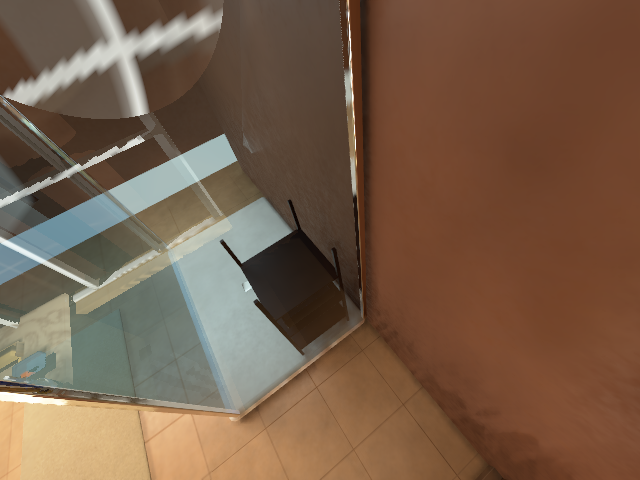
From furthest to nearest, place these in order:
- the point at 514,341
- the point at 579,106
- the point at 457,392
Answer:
the point at 457,392, the point at 514,341, the point at 579,106

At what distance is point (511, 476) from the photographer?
4.564 feet

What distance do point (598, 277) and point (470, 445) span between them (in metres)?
1.808

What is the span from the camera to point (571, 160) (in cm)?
40.7

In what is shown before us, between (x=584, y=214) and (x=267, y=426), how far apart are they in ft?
7.190

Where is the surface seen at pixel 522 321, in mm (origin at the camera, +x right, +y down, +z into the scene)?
(530, 213, 689)

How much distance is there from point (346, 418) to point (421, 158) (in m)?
1.900

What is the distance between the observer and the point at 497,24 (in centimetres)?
39.1

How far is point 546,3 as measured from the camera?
33.7 cm

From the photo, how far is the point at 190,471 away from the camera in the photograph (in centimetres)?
182.7

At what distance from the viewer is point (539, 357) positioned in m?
0.709

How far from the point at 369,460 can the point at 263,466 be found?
71.6cm

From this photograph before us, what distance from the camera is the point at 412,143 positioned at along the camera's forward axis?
26.36 inches

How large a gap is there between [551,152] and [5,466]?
3718mm

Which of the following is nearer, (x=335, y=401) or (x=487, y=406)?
(x=487, y=406)

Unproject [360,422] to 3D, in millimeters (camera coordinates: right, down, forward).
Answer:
(284, 1278, 1842)

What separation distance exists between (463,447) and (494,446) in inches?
16.54

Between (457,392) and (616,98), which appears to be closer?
(616,98)

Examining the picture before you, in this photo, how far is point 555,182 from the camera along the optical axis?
442 mm

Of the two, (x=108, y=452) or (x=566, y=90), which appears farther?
(x=108, y=452)

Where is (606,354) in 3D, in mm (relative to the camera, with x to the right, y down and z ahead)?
(586, 234, 538)

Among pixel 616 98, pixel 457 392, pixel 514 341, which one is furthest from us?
pixel 457 392

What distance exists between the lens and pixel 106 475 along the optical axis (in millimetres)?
1873
